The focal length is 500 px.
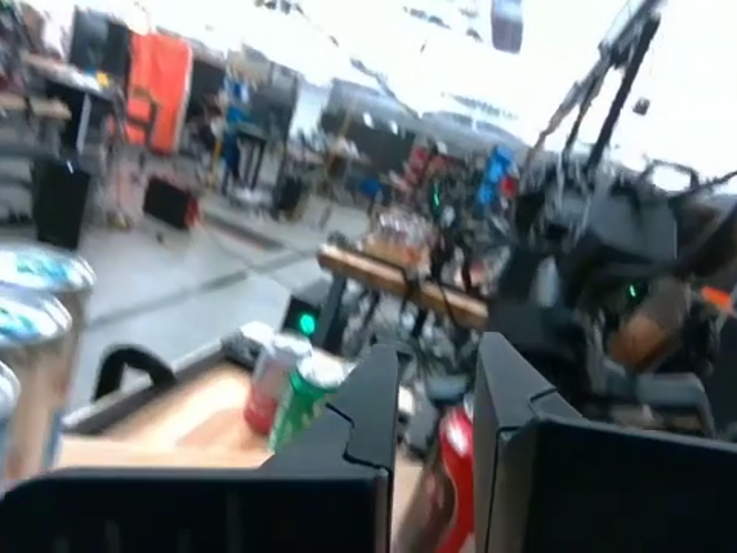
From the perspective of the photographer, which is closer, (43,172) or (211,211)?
(43,172)

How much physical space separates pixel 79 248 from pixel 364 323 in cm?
207.0

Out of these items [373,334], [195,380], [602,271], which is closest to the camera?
[602,271]

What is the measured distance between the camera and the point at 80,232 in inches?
129.09

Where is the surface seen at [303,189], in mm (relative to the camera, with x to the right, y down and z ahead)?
(-770, -1014, 5815)

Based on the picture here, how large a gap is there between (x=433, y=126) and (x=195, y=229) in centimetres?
278.6

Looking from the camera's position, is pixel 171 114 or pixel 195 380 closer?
pixel 195 380

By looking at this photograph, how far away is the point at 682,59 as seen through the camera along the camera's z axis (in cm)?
459.6

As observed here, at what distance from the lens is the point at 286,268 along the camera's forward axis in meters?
4.44

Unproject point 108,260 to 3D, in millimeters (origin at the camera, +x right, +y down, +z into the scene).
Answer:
(-1775, -110, 3317)

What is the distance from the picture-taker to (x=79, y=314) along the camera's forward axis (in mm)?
236

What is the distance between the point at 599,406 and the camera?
0.33m

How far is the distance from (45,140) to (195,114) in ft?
6.96

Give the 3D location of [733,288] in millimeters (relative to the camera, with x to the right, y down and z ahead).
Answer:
(2789, 89, 3869)

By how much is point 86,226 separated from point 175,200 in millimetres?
1096

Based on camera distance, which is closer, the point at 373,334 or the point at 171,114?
the point at 373,334

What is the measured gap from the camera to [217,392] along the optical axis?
2.266 feet

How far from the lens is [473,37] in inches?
207.58

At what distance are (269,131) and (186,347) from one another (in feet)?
12.01

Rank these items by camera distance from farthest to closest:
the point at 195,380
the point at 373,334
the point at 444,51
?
the point at 444,51
the point at 373,334
the point at 195,380

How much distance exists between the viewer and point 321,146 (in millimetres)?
5724

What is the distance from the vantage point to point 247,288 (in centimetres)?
365.6

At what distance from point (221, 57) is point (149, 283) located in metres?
3.26
